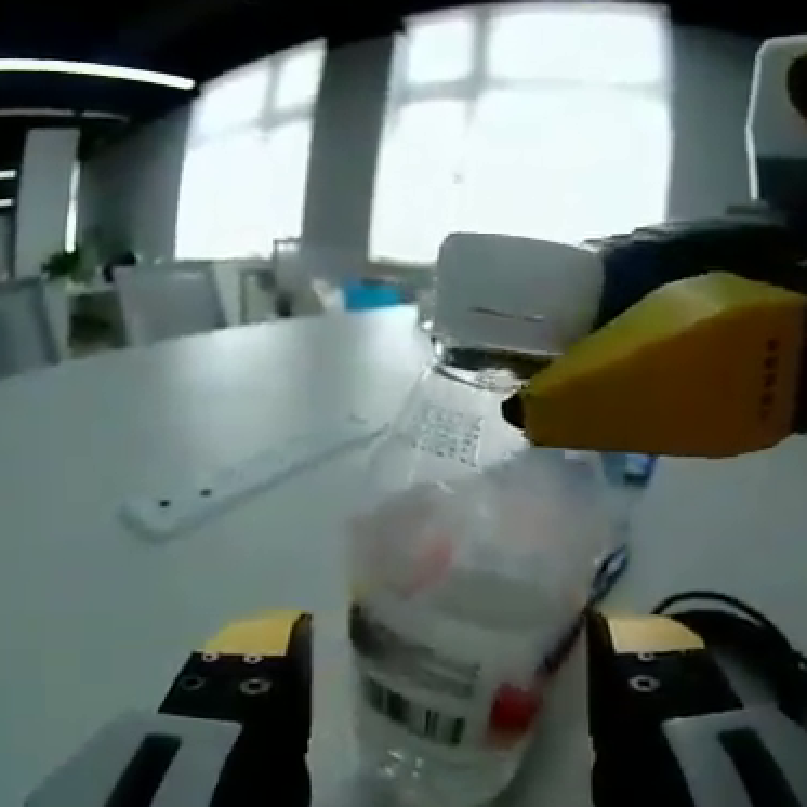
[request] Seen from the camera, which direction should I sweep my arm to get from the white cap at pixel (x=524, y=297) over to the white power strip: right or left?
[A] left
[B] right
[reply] A
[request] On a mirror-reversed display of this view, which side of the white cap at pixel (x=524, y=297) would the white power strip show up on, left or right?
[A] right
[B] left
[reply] A
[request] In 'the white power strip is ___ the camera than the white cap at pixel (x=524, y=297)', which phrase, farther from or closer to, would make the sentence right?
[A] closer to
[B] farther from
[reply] B
